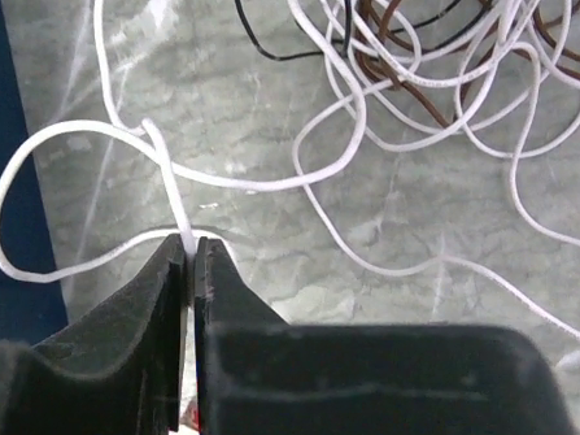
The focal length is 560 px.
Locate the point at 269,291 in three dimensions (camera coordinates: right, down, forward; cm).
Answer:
(-0.8, 2.5, 19.9)

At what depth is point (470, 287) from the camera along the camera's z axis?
196 millimetres

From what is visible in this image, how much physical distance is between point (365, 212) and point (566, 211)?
6.3 centimetres

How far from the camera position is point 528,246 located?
7.65 inches

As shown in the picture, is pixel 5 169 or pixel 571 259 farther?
pixel 571 259

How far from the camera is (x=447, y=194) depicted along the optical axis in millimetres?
193

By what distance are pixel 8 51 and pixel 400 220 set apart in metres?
0.151

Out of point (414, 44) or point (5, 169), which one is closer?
point (5, 169)

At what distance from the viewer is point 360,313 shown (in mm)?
198

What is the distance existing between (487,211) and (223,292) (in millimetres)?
120

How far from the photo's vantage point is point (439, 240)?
0.195 m

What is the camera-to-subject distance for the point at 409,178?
193mm

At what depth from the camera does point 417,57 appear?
0.188 metres

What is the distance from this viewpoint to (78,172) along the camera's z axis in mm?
197

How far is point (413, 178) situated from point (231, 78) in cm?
7.0

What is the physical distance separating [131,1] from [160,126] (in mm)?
46

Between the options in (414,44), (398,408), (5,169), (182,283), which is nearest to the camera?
(398,408)

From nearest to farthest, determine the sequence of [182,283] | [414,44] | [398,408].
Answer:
[398,408] → [182,283] → [414,44]

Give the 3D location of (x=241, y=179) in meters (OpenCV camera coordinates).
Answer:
(-0.017, -0.013, 0.194)

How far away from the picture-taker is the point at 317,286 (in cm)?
19.8

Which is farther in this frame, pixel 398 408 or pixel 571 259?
pixel 571 259

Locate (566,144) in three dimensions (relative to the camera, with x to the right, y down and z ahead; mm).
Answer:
(87, -24, 191)

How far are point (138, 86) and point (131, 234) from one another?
53mm
